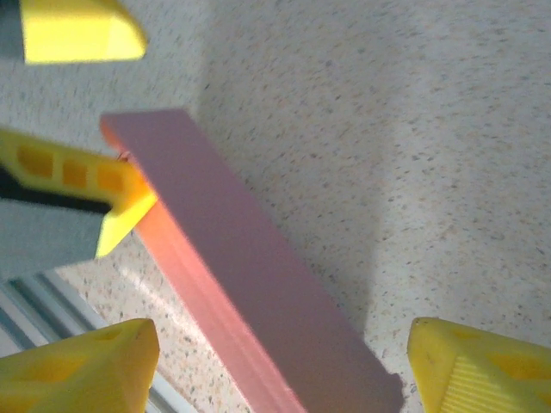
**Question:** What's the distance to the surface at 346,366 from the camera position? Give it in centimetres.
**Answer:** 11.9 cm

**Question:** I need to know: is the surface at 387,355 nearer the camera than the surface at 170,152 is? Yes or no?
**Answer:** no

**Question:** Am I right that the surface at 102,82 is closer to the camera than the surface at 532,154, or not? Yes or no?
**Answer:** no

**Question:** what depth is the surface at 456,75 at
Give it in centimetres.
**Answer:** 24.1 cm

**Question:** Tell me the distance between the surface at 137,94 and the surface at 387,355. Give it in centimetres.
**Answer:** 27.4 cm

